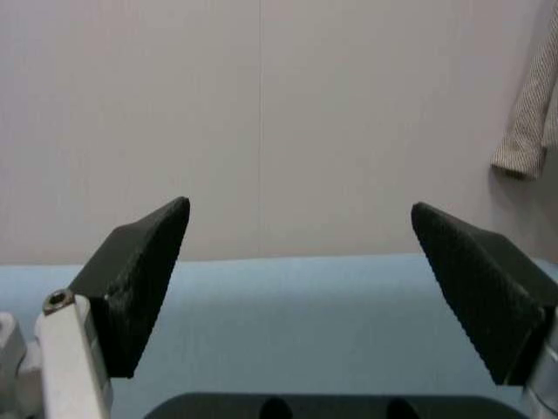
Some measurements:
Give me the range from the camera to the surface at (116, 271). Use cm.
Maybe 8.1cm.

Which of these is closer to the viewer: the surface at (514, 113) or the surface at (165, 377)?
It's the surface at (165, 377).

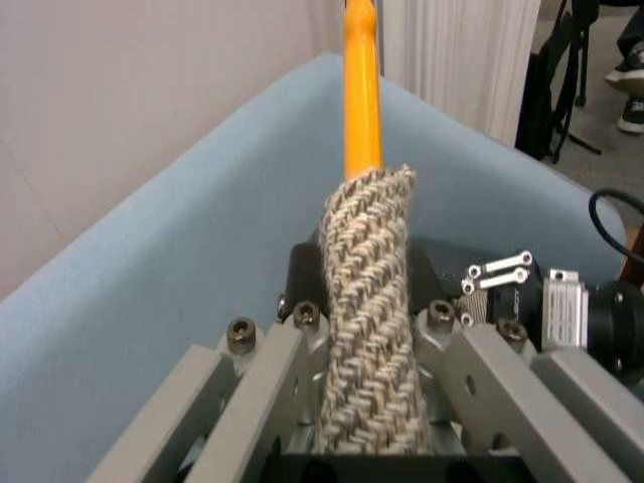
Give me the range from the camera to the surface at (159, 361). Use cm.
Maybe 49.2cm.

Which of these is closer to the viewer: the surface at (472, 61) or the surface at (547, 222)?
It's the surface at (547, 222).

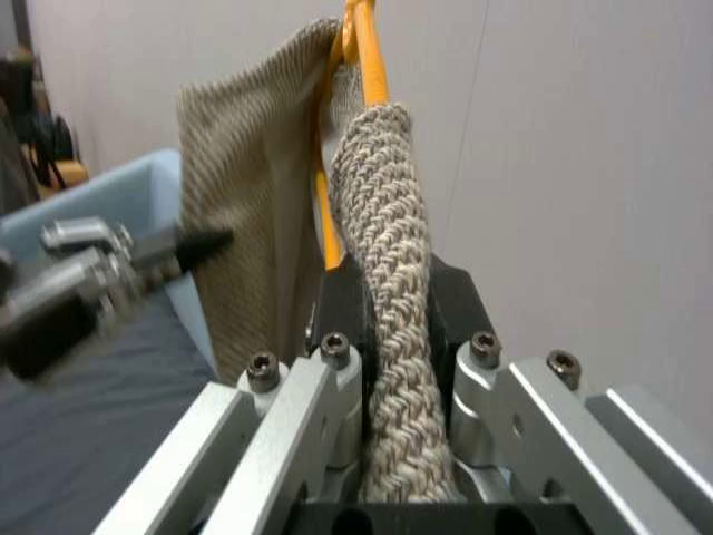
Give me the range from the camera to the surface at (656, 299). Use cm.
Maybe 42.6cm.

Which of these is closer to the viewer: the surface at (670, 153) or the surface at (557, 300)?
It's the surface at (670, 153).

